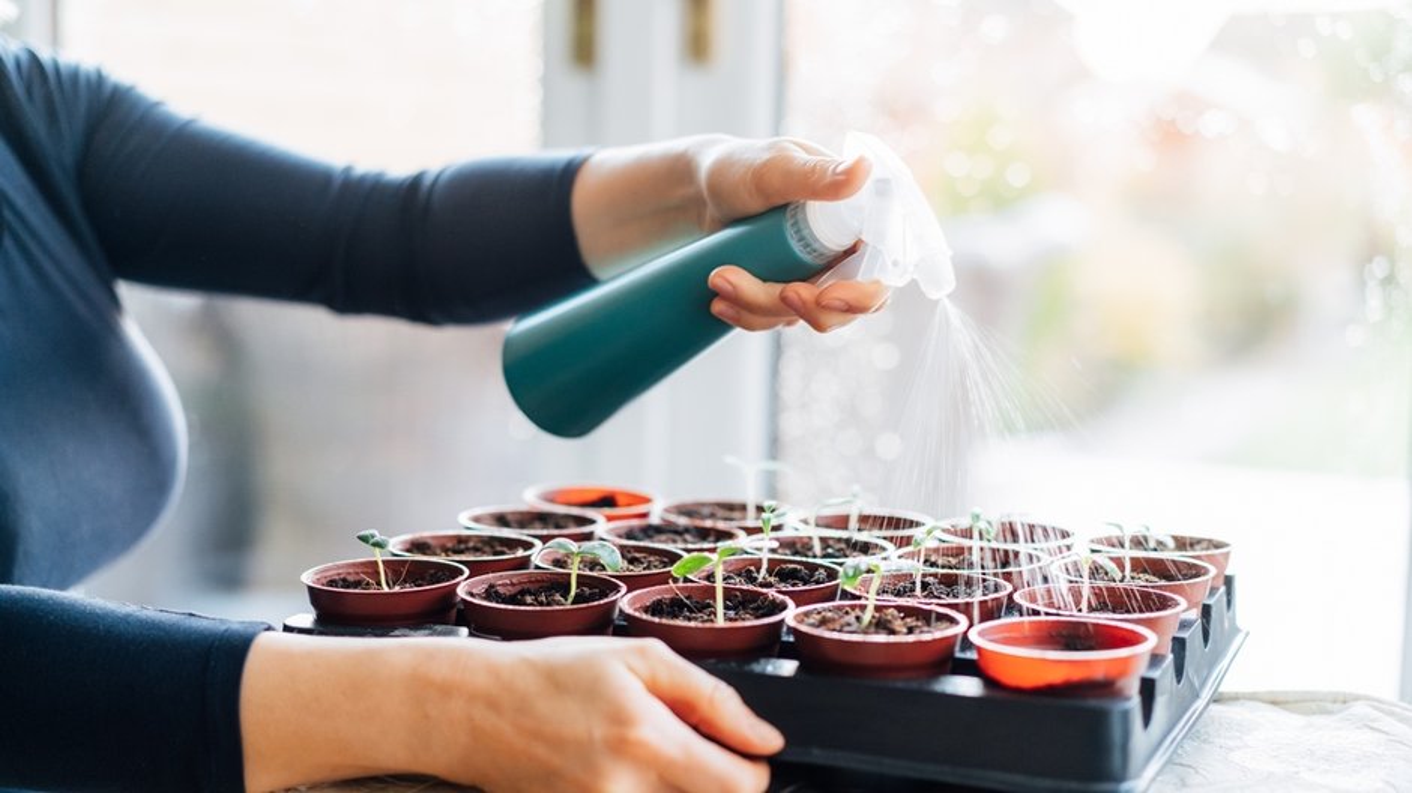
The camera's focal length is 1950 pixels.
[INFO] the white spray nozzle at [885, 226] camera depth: 104.5 cm
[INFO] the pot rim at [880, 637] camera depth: 95.3 cm
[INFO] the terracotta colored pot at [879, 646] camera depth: 94.6 cm
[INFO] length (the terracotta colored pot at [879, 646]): 8.0 cm
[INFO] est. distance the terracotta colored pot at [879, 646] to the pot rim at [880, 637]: 0.7 cm
